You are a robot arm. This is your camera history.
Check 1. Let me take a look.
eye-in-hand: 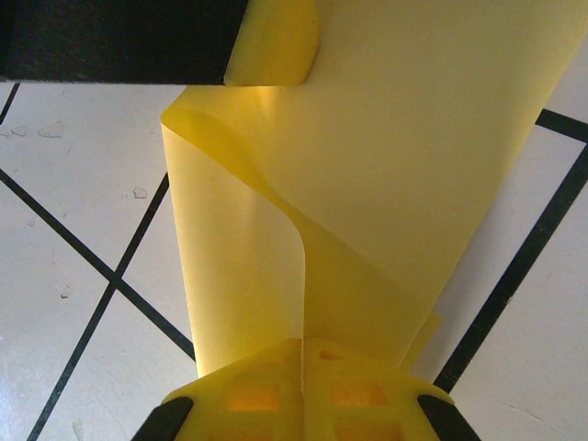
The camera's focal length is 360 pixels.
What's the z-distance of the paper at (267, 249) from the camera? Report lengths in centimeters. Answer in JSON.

{"value_cm": 10.3}

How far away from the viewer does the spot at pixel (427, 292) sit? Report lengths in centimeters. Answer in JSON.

{"value_cm": 8.7}

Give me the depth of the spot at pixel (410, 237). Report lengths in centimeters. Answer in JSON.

{"value_cm": 8.9}

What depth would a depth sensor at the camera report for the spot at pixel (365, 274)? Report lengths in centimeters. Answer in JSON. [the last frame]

{"value_cm": 9.2}

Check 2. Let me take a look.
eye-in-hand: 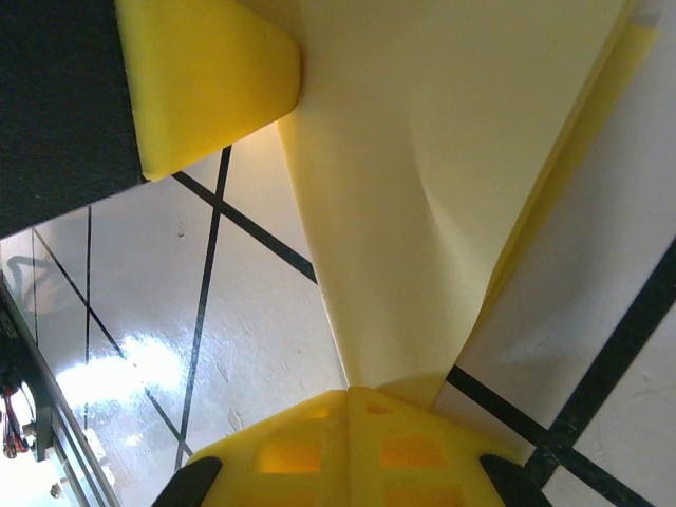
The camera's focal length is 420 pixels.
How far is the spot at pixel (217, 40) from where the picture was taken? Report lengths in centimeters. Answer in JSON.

{"value_cm": 7.1}

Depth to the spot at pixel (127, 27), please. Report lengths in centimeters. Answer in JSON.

{"value_cm": 6.1}

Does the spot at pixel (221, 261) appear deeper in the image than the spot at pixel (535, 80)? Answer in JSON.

{"value": true}

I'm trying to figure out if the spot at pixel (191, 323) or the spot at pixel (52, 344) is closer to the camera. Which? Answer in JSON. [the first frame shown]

{"value": "spot at pixel (191, 323)"}

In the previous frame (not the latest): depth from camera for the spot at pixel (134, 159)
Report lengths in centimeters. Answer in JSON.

{"value_cm": 12.7}

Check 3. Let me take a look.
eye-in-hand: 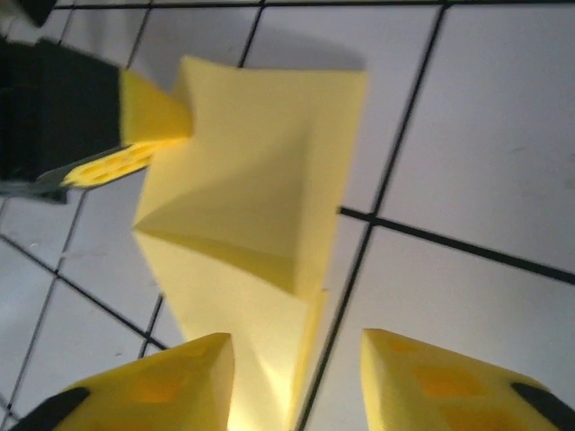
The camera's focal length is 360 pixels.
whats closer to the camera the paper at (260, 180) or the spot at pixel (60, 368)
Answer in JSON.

{"value": "paper at (260, 180)"}

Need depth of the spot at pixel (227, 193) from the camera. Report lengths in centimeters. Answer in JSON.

{"value_cm": 17.6}

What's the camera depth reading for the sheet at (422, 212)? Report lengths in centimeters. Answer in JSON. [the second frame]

{"value_cm": 7.6}

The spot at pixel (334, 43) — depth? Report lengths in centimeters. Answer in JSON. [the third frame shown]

{"value_cm": 17.5}

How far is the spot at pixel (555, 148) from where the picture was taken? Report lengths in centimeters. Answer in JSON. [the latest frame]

{"value_cm": 12.6}

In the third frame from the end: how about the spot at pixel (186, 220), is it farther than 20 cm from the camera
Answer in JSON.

{"value": false}

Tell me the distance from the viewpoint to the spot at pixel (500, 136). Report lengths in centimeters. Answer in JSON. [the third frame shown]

{"value_cm": 13.5}

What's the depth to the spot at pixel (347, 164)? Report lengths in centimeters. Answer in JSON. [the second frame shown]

{"value_cm": 8.6}

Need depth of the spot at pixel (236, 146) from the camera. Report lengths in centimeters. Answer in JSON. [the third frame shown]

{"value_cm": 17.9}

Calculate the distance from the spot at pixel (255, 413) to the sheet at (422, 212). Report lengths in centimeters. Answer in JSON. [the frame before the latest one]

{"value_cm": 8.3}

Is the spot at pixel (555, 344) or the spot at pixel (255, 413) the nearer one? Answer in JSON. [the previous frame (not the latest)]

{"value": "spot at pixel (555, 344)"}

